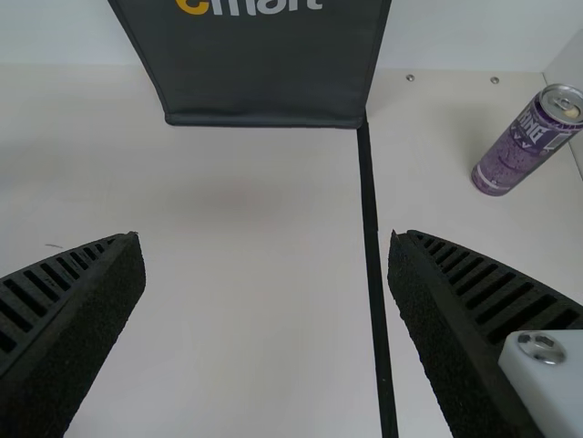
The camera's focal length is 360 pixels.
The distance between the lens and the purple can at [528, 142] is 15.4 inches.
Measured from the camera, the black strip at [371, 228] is 18.5 inches away.
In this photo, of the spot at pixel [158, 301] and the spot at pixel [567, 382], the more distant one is the spot at pixel [158, 301].
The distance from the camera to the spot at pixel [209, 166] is 20.0 inches.
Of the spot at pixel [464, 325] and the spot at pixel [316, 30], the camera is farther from the spot at pixel [316, 30].
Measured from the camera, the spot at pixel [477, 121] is 21.6 inches away.
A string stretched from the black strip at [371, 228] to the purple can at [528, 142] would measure 7.9 inches.
